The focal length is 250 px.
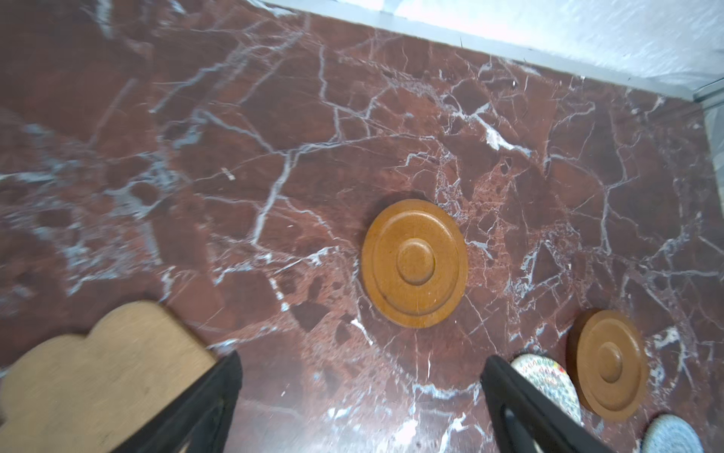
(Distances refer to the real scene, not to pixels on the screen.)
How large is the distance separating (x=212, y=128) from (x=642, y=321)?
526mm

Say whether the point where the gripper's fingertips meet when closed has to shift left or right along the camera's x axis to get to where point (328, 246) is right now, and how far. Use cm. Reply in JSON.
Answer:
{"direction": "left", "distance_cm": 2.8}

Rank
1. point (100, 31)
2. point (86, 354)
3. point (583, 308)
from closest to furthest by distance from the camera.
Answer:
point (86, 354) < point (100, 31) < point (583, 308)

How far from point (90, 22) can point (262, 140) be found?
0.149 meters

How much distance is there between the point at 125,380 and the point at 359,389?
0.167m

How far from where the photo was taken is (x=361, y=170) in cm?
24.4

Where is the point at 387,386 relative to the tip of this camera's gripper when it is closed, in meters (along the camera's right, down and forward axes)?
(0.024, 0.081, 0.129)

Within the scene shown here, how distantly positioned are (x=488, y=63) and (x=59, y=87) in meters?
0.403

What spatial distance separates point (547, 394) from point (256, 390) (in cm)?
28.1

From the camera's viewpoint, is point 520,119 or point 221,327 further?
point 520,119

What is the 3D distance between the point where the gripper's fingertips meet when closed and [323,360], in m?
0.132

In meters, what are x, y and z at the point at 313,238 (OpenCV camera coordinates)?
(-0.042, 0.010, 0.223)

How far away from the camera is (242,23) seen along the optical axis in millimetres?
230

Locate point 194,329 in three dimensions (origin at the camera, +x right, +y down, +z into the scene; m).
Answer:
(-0.125, 0.073, 0.190)

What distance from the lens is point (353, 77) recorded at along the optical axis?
0.254 meters

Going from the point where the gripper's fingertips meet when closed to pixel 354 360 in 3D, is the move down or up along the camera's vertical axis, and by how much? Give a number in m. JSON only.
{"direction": "down", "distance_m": 0.057}

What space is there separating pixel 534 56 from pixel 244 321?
1.461 ft

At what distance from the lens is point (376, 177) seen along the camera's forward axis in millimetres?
247

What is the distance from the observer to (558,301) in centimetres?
28.8

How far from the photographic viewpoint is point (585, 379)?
27.3cm

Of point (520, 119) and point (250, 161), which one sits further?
point (520, 119)

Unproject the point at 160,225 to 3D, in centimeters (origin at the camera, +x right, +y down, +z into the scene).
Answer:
(-15.3, 0.0, 19.3)

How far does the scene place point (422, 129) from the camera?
10.56 inches

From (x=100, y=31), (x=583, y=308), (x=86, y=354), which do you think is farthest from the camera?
(x=583, y=308)

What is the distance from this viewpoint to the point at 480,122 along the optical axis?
290 millimetres

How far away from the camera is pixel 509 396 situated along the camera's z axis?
0.254ft

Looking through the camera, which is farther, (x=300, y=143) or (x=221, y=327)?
(x=300, y=143)
